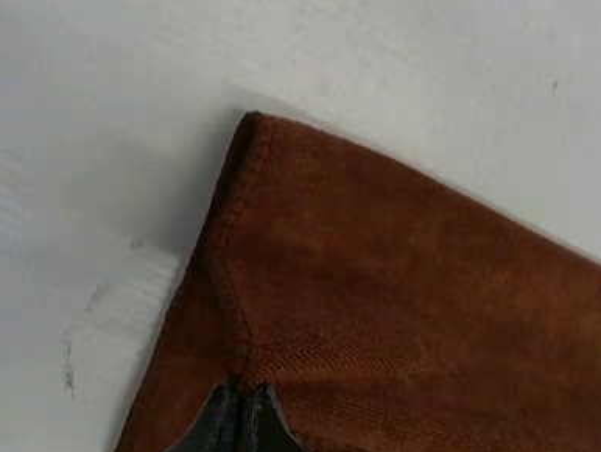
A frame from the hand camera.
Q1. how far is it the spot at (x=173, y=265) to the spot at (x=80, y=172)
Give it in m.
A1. 0.044 metres or so.

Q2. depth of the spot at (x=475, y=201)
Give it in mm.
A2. I'd estimate 236 millimetres.

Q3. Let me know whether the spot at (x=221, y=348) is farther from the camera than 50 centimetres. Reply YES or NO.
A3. NO

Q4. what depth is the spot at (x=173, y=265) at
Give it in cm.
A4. The camera is 20.9 centimetres from the spot at (x=173, y=265).

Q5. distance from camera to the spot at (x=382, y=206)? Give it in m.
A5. It's roughly 0.221 metres from the lens.

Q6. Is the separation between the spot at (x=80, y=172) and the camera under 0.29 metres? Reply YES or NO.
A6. YES

